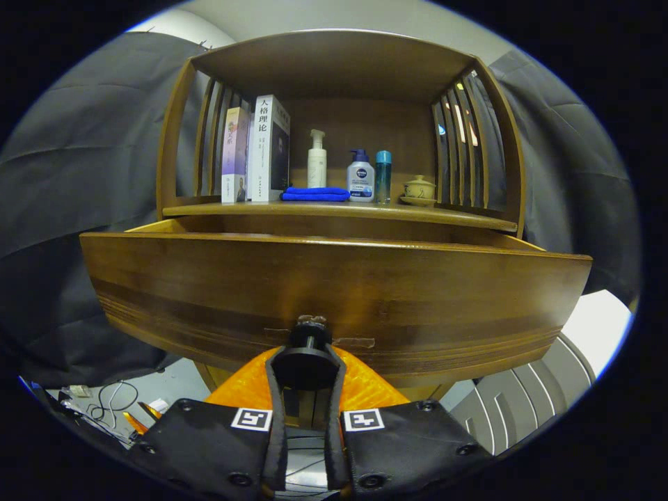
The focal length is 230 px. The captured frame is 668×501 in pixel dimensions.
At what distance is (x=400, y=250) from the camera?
0.406 feet

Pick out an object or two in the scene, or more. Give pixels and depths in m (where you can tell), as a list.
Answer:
- cabinet (341, 66)
- white pump bottle (316, 160): 0.483 m
- counter (452, 217): 0.263 m
- drawer knob (309, 336): 0.128 m
- small lidded cup (419, 188): 0.484 m
- folded blue cloth (316, 191): 0.446 m

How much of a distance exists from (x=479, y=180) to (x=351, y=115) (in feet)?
1.314

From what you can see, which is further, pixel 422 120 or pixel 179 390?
pixel 179 390

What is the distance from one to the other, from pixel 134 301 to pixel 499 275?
0.297 metres

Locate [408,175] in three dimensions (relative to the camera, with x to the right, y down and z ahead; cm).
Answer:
(20.9, -23.5, 57.5)

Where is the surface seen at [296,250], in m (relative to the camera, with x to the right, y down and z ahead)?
(-0.021, 0.000, 0.127)

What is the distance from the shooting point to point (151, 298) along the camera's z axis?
0.140m

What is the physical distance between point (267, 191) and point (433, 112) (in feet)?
1.739

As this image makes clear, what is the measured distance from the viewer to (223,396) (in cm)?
7.0

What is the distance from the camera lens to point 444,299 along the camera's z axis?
133 millimetres

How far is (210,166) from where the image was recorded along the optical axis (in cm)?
40.4

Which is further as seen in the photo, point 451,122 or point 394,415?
point 451,122

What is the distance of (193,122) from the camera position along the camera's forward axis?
0.687 m

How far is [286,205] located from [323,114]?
471 mm

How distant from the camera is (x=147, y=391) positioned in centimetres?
51.1

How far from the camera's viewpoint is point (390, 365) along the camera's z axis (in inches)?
5.85

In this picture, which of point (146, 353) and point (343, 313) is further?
point (146, 353)
